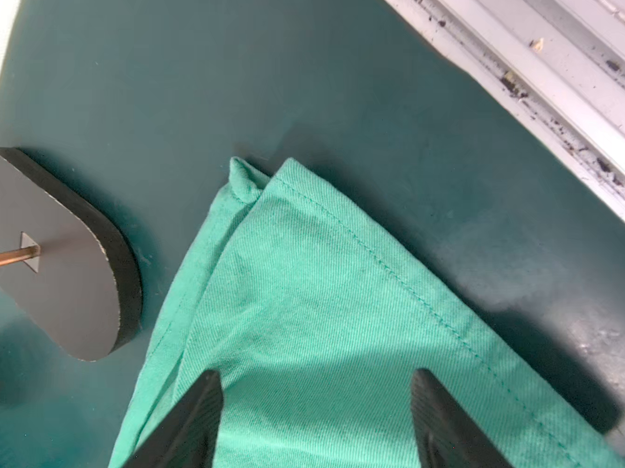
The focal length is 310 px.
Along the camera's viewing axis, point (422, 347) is 16.5 cm out.
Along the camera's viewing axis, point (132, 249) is 23.6 cm out.
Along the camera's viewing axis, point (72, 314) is 24.8 cm out.
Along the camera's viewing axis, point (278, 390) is 19.9 cm out.
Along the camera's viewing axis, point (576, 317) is 14.2 cm out.
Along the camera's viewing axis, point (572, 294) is 14.1 cm out.
